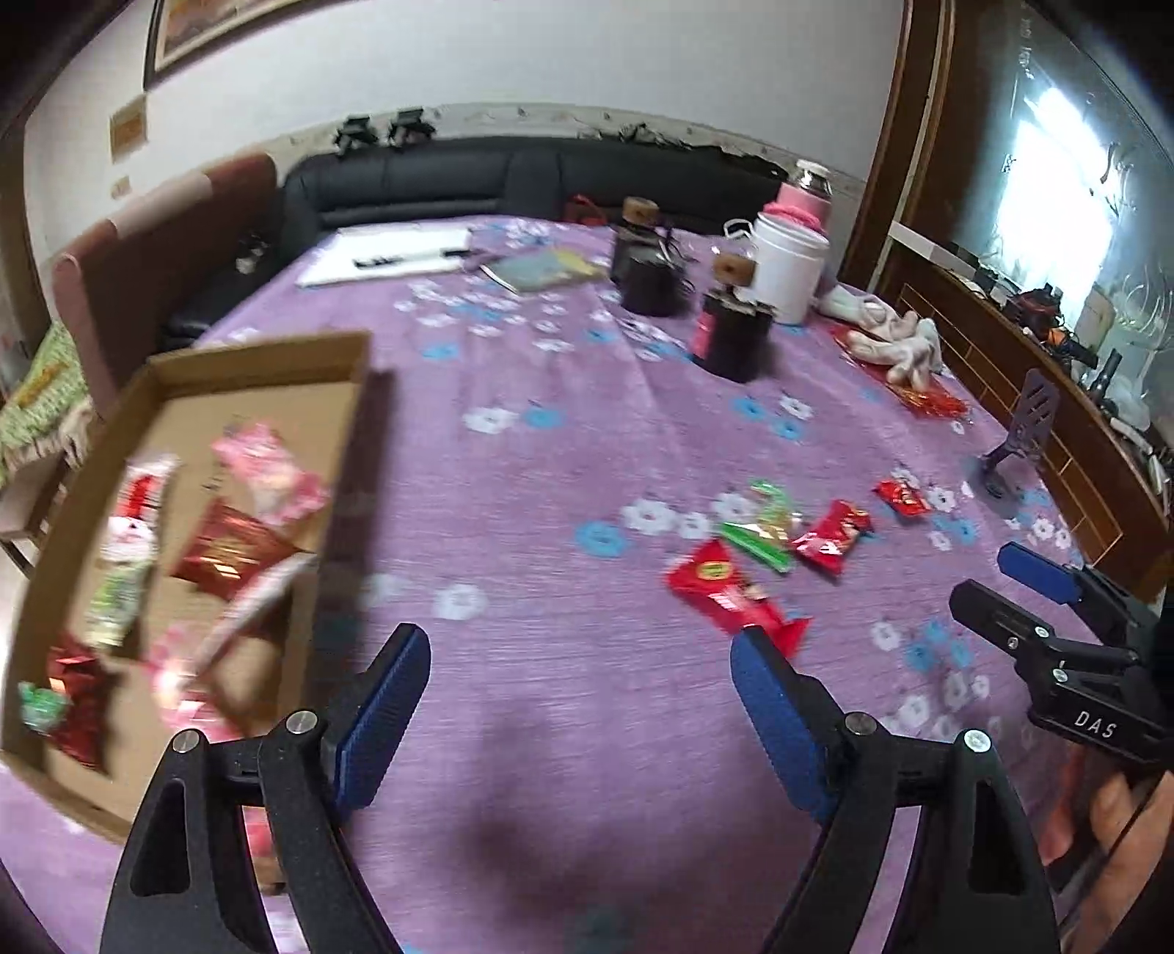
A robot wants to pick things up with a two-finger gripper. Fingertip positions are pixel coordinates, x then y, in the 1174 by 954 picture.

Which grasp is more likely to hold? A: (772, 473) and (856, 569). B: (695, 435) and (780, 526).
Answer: A

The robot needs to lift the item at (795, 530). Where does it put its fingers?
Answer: [[742, 508], [858, 562]]

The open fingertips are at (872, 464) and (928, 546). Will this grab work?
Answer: Yes

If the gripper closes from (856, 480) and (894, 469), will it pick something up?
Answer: No

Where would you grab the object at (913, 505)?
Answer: [[869, 473], [930, 534]]

